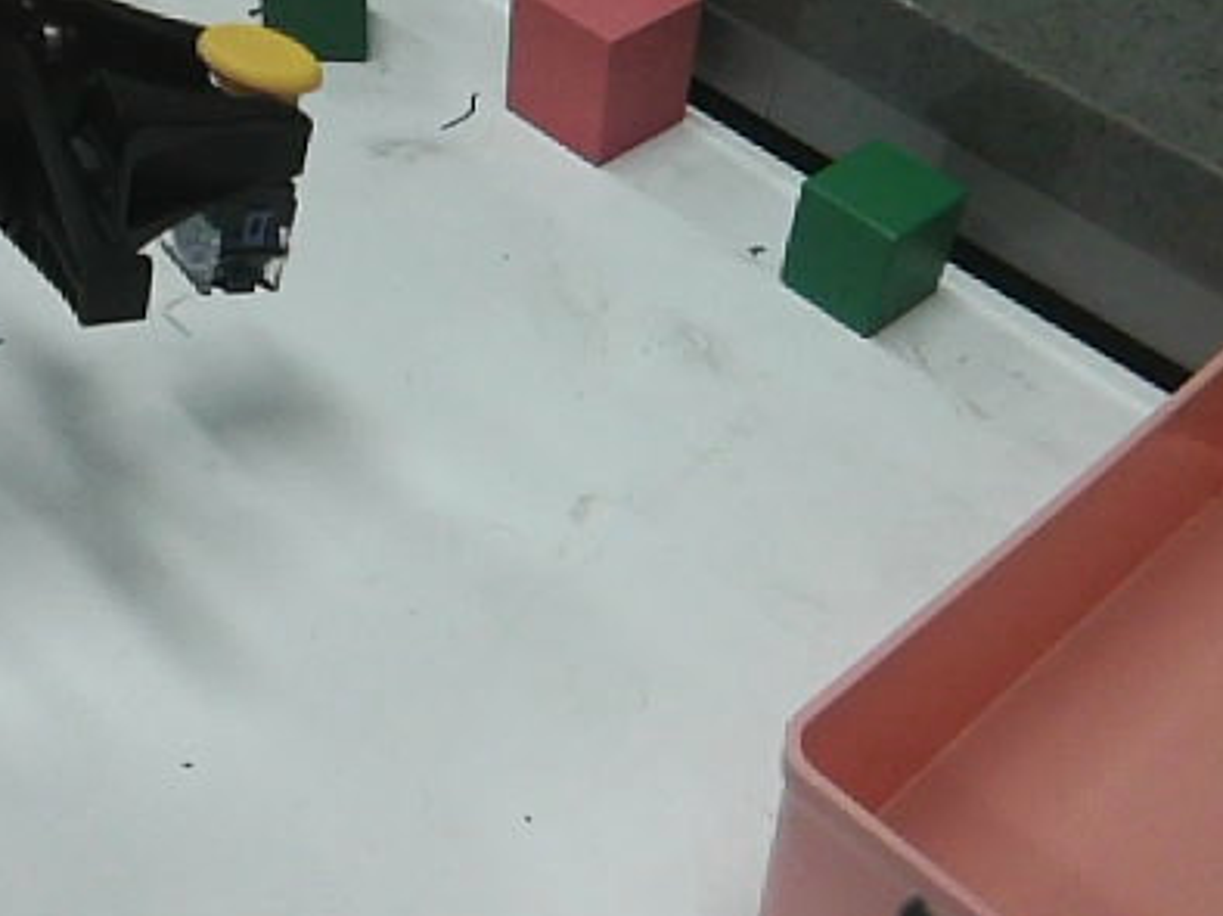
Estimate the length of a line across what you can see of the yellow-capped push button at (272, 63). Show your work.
Real size ≈ 3.8 cm
Opposite edges: (200, 50), (322, 72)
Apparent size = √((322 - 200)² + (72 - 50)²) = 124 px
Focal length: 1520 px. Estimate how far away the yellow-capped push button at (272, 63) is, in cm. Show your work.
Distance = focal length × real size / apparent size = 1520 × 3.8 / 124 = 46.6 cm
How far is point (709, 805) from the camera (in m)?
0.48
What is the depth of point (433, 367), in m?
0.60
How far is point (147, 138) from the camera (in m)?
0.42
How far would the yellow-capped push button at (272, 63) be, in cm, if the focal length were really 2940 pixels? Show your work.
Distance = focal length × real size / apparent size = 2940 × 3.8 / 124 = 90.1 cm
